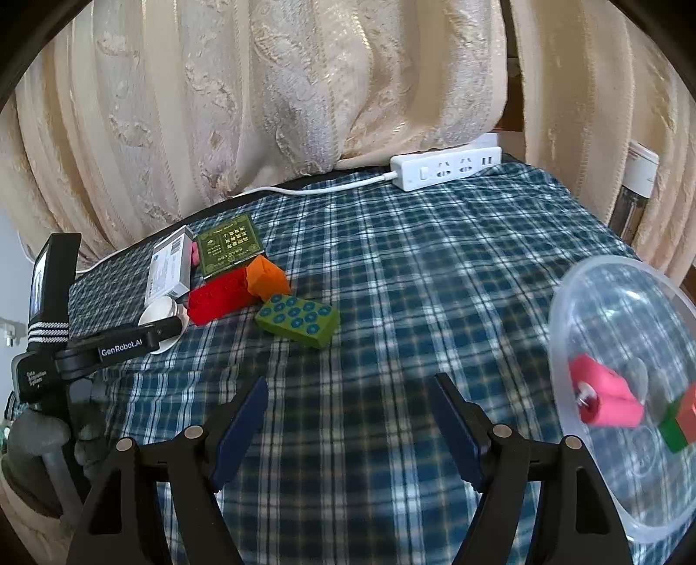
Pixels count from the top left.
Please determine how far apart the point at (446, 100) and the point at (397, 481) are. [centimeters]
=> Roughly 36.5 centimeters.
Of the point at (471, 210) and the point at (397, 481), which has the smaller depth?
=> The point at (397, 481) is closest.
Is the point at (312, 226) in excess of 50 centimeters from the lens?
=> no
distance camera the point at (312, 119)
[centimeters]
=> It's 28.8 centimeters away.
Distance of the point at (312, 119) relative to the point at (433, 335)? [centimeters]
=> Around 30.7 centimeters, point to point.
